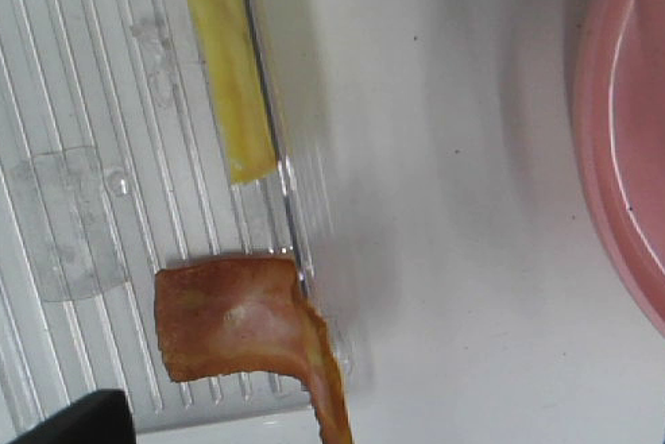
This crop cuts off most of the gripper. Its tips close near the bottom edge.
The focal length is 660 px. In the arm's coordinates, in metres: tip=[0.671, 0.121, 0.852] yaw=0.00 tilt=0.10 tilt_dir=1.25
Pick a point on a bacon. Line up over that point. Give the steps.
Bacon: at (231, 315)
Where the gripper would land: (384, 254)
Error right in the image ≈ -0.053 m
Error up in the image ≈ -0.021 m
Image right, in the arm's axes = (cos(yaw), sin(yaw)) = (cos(0.00), sin(0.00)) = (1.000, 0.000)
Image up, in the arm's axes = (-sin(yaw), cos(yaw)) = (0.000, 1.000)
Move = error right * image right + error up * image up = -0.053 * (1.000, 0.000) + (-0.021) * (0.000, 1.000) = (-0.053, -0.021) m
Goal = tip + move = (0.671, 0.121) + (-0.053, -0.021) = (0.618, 0.100) m
Length of the move = sqrt((-0.053)^2 + (-0.021)^2) = 0.057 m
Lined up before the move (within 0.02 m)? 0.057 >= 0.02, so no
